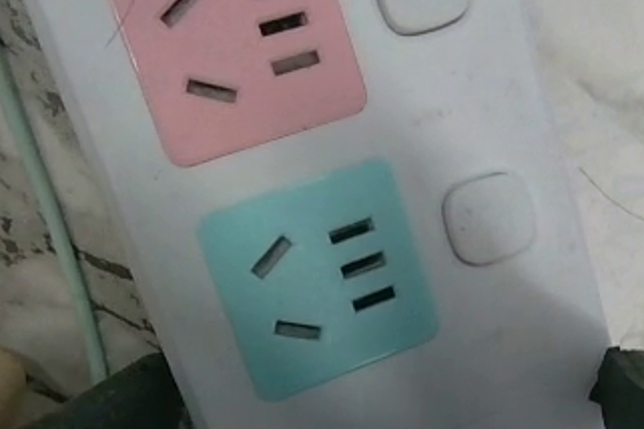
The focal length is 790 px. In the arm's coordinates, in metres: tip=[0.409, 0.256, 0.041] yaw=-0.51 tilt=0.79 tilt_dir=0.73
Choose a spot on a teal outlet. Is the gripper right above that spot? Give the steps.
Teal outlet: at (313, 261)
Where the gripper would land: (402, 369)
Offset right in the image ≈ -0.017 m
Offset up in the image ≈ 0.022 m
Image right, in the arm's axes = (cos(yaw), sin(yaw)) = (cos(-0.51), sin(-0.51)) = (0.873, -0.488)
Image up, in the arm's axes = (-sin(yaw), cos(yaw)) = (0.488, 0.873)
Move = offset right × image right + offset up × image up = -0.017 × (0.873, -0.488) + 0.022 × (0.488, 0.873) = (-0.004, 0.028) m
New position = tip + move = (0.409, 0.256) + (-0.004, 0.028) = (0.405, 0.284) m
Length of the move = √((-0.004)² + 0.028²) = 0.028 m
Lined up (within 0.02 m)? 0.028 ≥ 0.02, so no
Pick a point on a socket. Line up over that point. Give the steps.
Socket: at (233, 29)
Where the gripper would land: (402, 369)
Offset right in the image ≈ -0.029 m
Offset up in the image ≈ 0.060 m
Image right, in the arm's axes = (cos(yaw), sin(yaw)) = (cos(-0.51), sin(-0.51)) = (0.873, -0.488)
Image up, in the arm's axes = (-sin(yaw), cos(yaw)) = (0.488, 0.873)
Move = offset right × image right + offset up × image up = -0.029 × (0.873, -0.488) + 0.060 × (0.488, 0.873) = (0.004, 0.067) m
New position = tip + move = (0.409, 0.256) + (0.004, 0.067) = (0.413, 0.323) m
Length of the move = √(0.004² + 0.067²) = 0.067 m
Lined up to begin with (within 0.02 m)? 0.067 ≥ 0.02, so no
